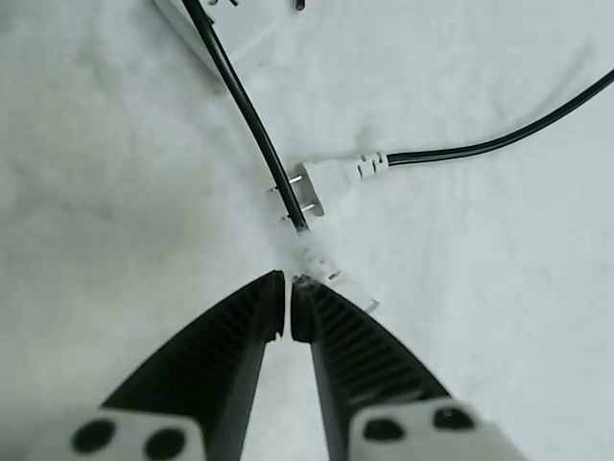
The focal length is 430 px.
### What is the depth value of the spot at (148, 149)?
approximately 7 inches

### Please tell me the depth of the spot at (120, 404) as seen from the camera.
approximately 3 inches

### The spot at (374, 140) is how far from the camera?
approximately 7 inches

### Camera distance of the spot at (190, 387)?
approximately 3 inches

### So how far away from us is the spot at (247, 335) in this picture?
approximately 4 inches

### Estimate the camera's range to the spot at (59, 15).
approximately 7 inches

